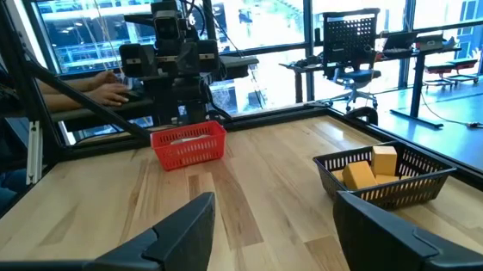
Choose right or left: which way should the block near x=360, y=180 move to be centred horizontally in this photo?
[1] right
[2] left
2
Against the red basket near x=197, y=150, is the block near x=360, y=180 farther from or nearer to the camera? Choose farther or closer.
[1] farther
[2] closer
2
Direction check: does moving the red basket near x=197, y=150 to the block near x=360, y=180 mean going left or right in the image?
[1] right
[2] left
1
Is the red basket near x=197, y=150 narrow enough to fit between gripper fingers opened all the way to 20 cm?
[1] No
[2] Yes
2
